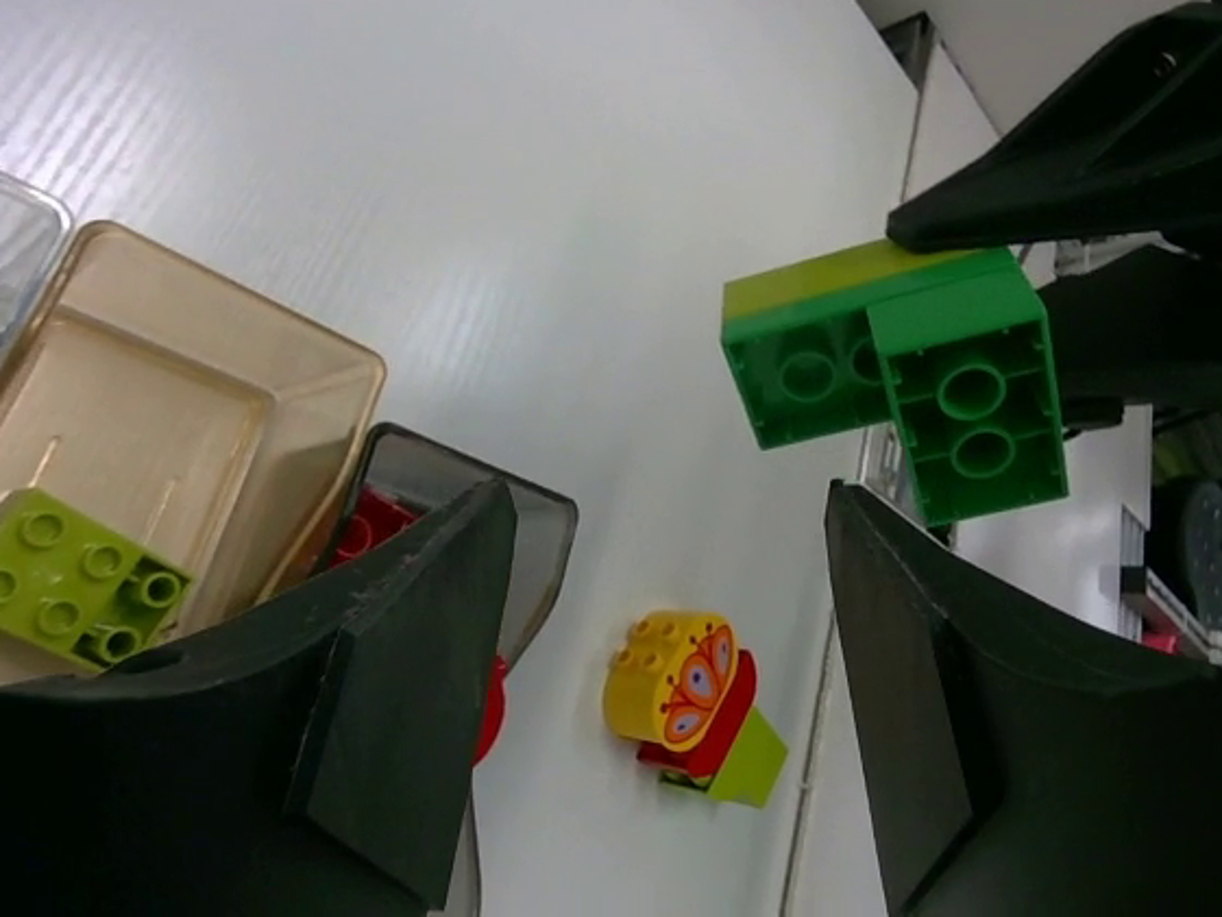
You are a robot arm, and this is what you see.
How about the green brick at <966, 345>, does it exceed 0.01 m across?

yes

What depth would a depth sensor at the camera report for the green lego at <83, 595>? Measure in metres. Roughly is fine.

about 0.22 m

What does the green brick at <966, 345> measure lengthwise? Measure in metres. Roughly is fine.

about 0.05 m

